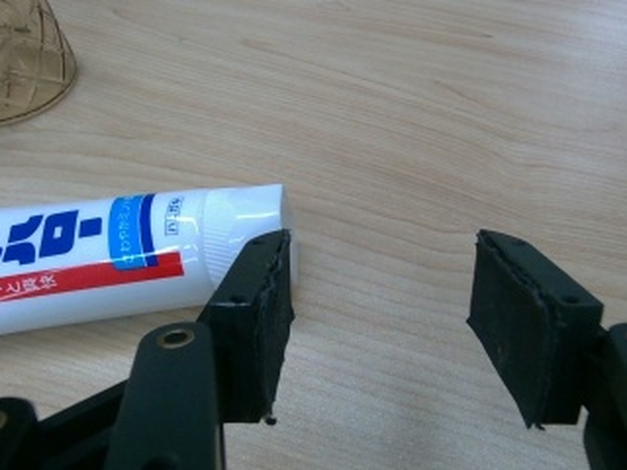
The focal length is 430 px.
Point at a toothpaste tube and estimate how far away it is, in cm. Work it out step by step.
Location: (42, 267)
Opposite edges: (104, 200), (114, 315)
Apparent size = √((114 − 104)² + (315 − 200)²) = 115 px
True size ≈ 3.8 cm
Depth = focal length × true size ÷ apparent size = 430 × 3.8 ÷ 115 = 14.2 cm
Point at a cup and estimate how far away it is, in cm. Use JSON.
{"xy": [2, 55], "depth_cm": 19.7}
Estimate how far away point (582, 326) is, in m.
0.069
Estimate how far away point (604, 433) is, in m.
0.067
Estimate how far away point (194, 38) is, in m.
0.253
